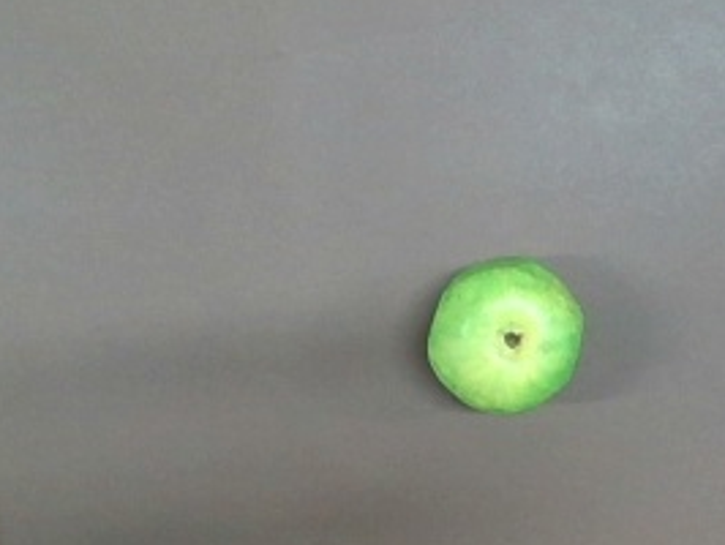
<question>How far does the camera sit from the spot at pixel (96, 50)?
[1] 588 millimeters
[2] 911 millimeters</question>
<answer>1</answer>
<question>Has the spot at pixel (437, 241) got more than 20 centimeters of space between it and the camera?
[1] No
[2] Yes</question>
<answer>2</answer>
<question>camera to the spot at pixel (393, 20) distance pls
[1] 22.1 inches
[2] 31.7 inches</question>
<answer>1</answer>
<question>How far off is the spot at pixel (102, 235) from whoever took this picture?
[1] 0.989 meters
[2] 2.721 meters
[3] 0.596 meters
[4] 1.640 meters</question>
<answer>3</answer>
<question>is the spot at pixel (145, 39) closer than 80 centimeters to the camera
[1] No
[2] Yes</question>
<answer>2</answer>
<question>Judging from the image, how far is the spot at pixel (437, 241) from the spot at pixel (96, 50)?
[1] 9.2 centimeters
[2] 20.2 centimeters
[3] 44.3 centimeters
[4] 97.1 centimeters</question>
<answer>2</answer>
